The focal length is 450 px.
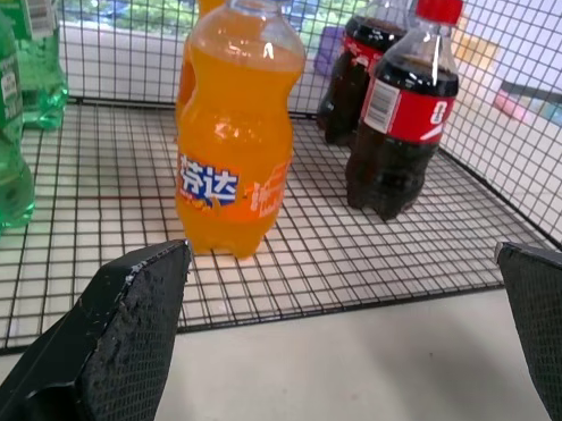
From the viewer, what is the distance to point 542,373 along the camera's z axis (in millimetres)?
81

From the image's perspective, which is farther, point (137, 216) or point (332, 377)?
point (137, 216)

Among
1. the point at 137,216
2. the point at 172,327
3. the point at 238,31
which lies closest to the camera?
the point at 172,327

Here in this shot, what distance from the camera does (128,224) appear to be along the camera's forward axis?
27.9 cm

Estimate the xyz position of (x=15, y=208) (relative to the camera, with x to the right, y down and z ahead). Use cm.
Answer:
(-14.1, -0.1, 24.3)

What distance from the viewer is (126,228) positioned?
276mm

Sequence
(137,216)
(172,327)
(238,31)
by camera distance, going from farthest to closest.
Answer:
(137,216), (238,31), (172,327)

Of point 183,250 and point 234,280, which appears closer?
point 183,250

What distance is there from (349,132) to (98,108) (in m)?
0.222

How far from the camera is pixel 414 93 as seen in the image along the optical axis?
11.40 inches

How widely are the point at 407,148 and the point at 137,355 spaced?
0.266m

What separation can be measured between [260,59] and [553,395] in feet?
0.589

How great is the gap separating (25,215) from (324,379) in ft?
0.604

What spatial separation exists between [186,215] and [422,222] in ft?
0.634

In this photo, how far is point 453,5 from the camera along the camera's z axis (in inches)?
11.10

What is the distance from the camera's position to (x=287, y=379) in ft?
0.678

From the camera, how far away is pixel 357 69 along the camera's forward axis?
15.06 inches

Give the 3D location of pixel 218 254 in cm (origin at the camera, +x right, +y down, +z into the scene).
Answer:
(-3.7, 2.6, 26.9)

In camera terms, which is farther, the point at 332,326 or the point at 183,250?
the point at 332,326

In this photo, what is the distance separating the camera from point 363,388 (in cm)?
21.1

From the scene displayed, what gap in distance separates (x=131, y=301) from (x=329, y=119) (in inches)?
14.74

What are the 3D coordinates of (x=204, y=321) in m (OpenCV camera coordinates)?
(-0.038, 0.056, 0.227)

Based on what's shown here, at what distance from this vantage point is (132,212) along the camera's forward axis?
289 millimetres
